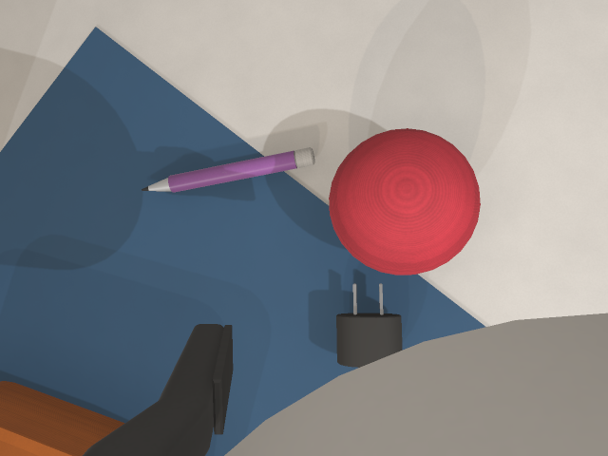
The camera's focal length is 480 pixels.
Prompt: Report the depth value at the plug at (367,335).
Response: 0.227 meters.

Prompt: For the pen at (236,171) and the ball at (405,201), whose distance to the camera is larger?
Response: The pen.

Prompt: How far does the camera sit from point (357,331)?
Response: 0.228 meters.

